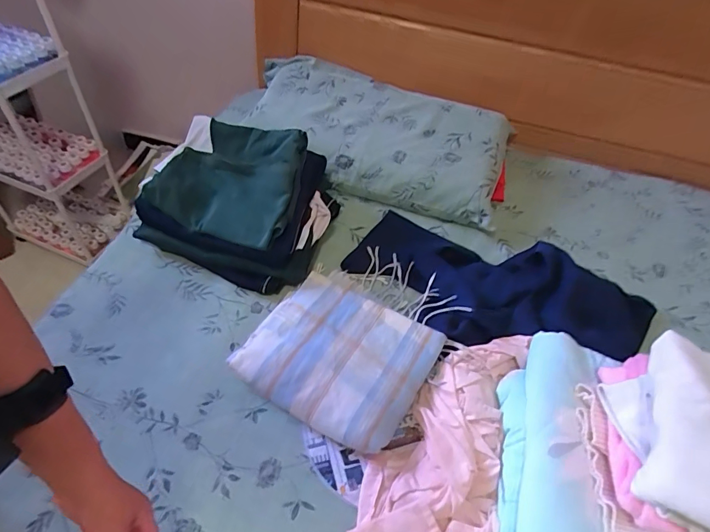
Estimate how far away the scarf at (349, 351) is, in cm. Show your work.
Endpoints: (412, 262), (311, 429)
Real size ≈ 32.9 cm
Size in the image = √((412 − 311)² + (429 − 262)²) = 195 px
Focal length ≈ 430 px
Depth = focal length × real size / size in the image = 430 × 32.9 / 195 = 72.5 cm
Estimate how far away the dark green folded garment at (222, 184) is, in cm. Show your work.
Endpoints: (142, 181), (291, 218)
Real size ≈ 27.9 cm
Size in the image = √((291 − 142)² + (218 − 181)²) = 154 px
Depth = focal length × real size / size in the image = 430 × 27.9 / 154 = 77.9 cm
